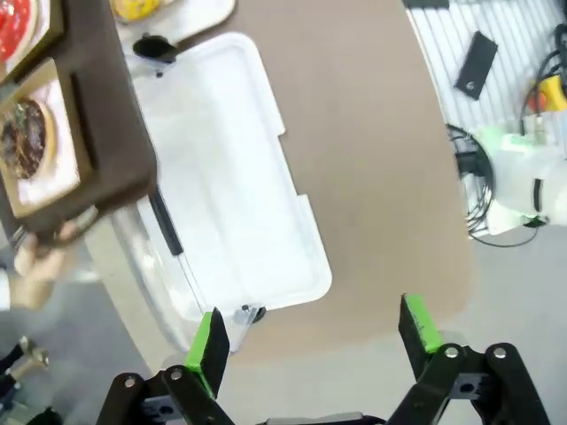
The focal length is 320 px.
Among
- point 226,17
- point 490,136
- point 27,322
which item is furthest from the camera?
point 27,322

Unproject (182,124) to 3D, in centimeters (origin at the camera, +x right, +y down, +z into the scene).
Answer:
(-15.1, -14.9, 47.6)

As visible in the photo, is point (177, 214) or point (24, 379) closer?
point (177, 214)

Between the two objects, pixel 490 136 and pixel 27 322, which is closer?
pixel 490 136

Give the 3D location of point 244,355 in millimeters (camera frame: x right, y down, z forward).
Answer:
(-65, 268, 591)

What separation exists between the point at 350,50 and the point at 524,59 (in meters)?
0.506

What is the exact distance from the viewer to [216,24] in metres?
0.438

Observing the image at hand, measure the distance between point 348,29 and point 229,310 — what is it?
517 mm

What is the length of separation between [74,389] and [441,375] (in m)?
2.355

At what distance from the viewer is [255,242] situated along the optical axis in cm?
51.6

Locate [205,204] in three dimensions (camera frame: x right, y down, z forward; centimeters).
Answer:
(-11.7, -2.3, 50.6)

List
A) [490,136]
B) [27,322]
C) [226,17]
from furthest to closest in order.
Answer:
[27,322], [490,136], [226,17]

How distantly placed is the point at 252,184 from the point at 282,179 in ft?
0.152

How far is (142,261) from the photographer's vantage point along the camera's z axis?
1.735ft

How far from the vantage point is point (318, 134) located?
0.490 meters

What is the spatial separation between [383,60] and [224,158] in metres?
0.301

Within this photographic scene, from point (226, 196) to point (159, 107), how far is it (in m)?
0.181

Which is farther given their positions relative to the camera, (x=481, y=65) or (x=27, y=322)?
(x=27, y=322)

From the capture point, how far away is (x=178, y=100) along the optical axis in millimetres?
466

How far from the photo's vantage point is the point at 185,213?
0.510m

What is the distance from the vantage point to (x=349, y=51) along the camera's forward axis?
45.7cm

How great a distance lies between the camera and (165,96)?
0.464 meters

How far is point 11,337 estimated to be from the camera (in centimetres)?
153.8
